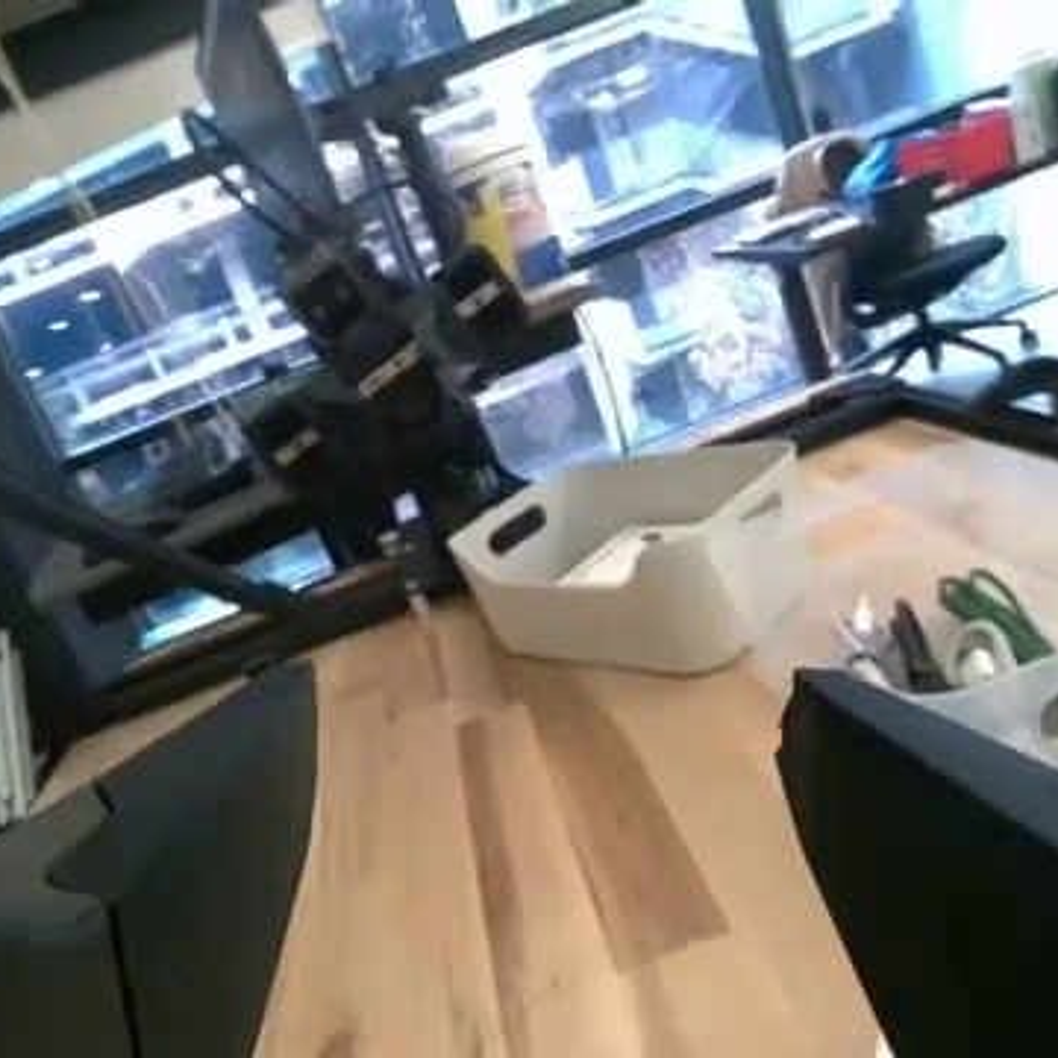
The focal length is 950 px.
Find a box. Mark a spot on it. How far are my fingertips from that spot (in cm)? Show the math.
Where the fingertips would meet: pixel (558, 696), depth ≈ 10.9 cm
Box: pixel (606, 556), depth ≈ 63.5 cm
Ahead = object depth - fingertip depth = 63.5 - 10.9 = 52.6 cm
Right of the fingertips ≈ 8.3 cm
Down from the fingertips ≈ -0.3 cm
Distance = sqrt(ahead^2 + right^2 + down^2) = sqrt(52.6^2 + 8.3^2 + (-0.3)^2) = 53.3 cm
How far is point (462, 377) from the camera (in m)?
0.606
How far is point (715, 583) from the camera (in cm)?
49.5
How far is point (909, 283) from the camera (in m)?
3.305
